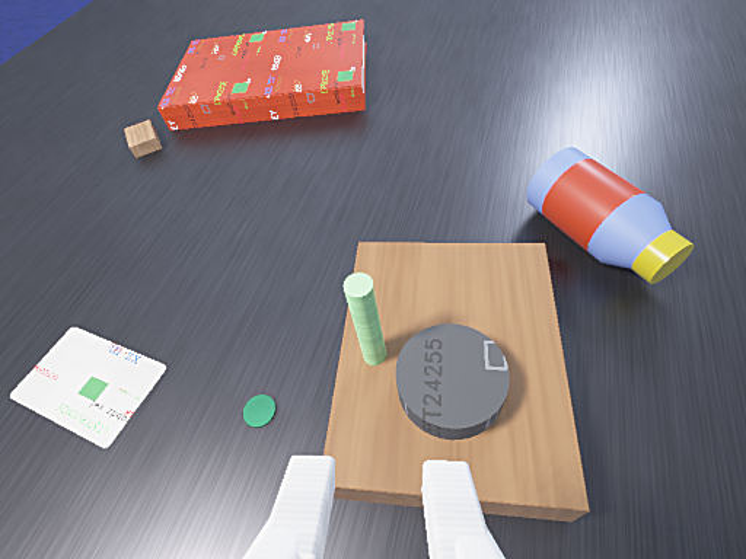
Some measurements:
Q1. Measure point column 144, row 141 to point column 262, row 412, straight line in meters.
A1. approx. 0.299 meters

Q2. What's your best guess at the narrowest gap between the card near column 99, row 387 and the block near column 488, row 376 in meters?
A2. approx. 0.117 meters

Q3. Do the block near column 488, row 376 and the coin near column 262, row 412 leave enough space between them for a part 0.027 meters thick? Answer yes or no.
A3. yes

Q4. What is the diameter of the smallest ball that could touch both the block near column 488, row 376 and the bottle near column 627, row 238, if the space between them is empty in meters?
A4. approx. 0.027 meters

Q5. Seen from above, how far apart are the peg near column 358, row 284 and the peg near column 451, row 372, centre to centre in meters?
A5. approx. 0.042 meters

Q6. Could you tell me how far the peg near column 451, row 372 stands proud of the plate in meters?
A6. approx. 0.017 meters

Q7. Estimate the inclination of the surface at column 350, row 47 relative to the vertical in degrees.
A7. approx. 90 degrees

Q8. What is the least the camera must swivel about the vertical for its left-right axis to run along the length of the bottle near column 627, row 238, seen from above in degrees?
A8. approx. 60 degrees

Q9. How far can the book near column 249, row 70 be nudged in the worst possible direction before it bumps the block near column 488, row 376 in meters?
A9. approx. 0.195 meters

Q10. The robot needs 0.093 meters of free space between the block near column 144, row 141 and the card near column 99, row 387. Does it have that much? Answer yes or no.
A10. yes

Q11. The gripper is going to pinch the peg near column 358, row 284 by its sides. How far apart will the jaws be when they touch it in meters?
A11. approx. 0.012 meters

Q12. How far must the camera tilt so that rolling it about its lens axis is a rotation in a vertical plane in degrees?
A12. approx. 53 degrees

